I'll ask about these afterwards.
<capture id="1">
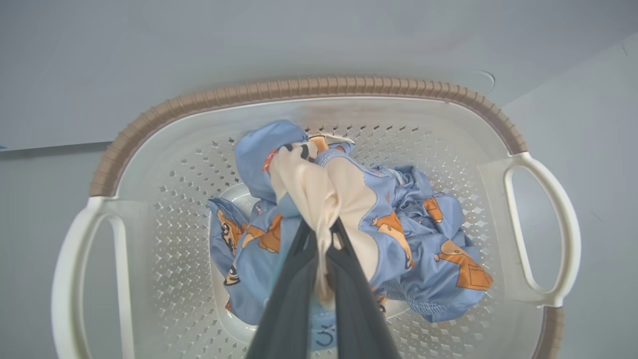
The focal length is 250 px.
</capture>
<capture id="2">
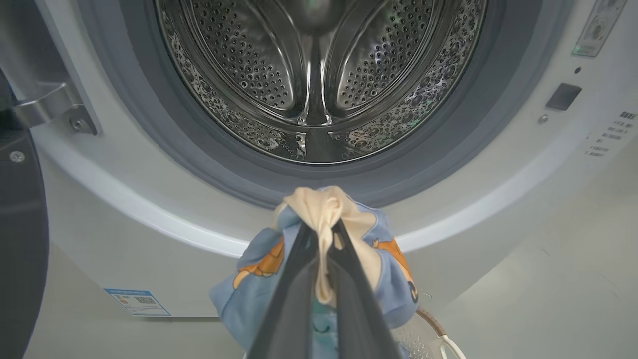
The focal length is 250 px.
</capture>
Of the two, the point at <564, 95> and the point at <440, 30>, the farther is the point at <440, 30>.
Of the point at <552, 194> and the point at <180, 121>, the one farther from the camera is the point at <552, 194>.
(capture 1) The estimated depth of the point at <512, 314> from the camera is one hundred eighty-eight millimetres.
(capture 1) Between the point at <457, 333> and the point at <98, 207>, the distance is two hundred eighty-seven millimetres.
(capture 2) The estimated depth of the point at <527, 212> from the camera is two hundred forty-eight millimetres.
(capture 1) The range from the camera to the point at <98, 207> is one hundred twenty-nine millimetres.
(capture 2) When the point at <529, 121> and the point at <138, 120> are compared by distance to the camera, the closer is the point at <138, 120>.
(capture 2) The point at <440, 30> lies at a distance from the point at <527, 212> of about two hundred forty-eight millimetres.
